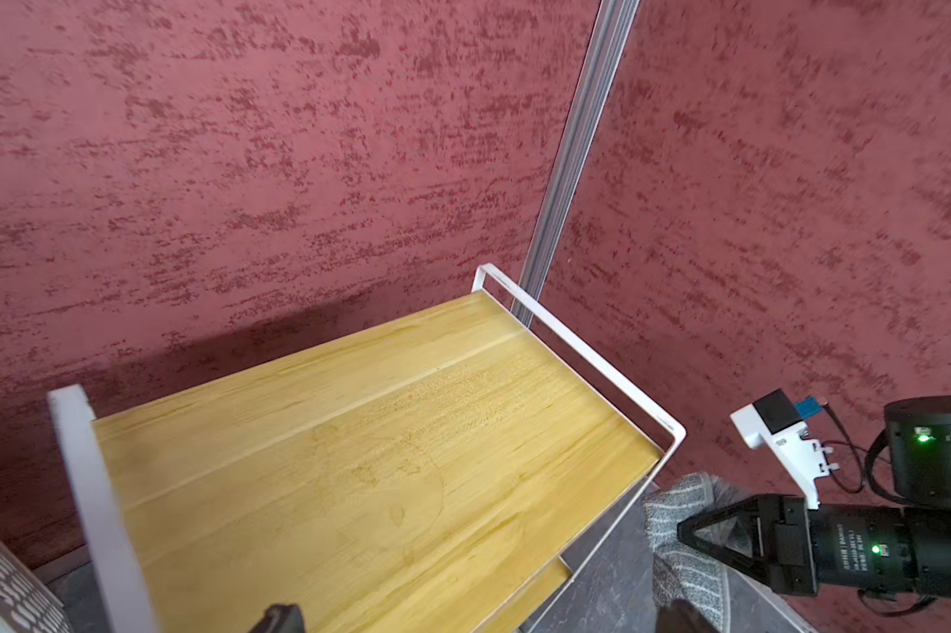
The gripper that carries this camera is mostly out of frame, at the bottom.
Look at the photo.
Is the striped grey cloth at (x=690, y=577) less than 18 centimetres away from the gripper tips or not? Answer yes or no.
no
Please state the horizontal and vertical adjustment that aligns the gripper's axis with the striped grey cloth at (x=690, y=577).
right by 18.3 centimetres / down by 23.6 centimetres
